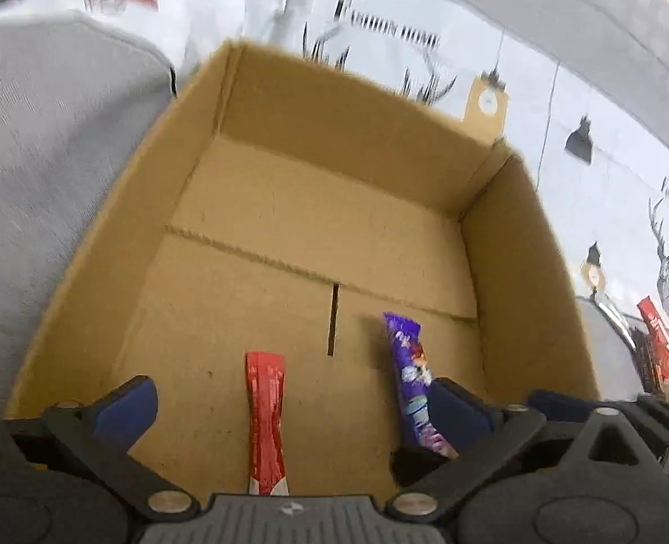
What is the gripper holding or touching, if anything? Nothing that can be clearly seen
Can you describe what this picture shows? A gripper is over an open cardboard box with a slim red packet and a purple wrapper inside, set on a white printed cloth.
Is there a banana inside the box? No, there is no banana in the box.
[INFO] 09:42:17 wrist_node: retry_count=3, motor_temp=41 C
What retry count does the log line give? 3 retries
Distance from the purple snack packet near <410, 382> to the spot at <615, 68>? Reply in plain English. That's roughly 59.4 centimetres.
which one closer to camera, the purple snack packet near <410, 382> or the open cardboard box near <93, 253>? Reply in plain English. That's the open cardboard box.
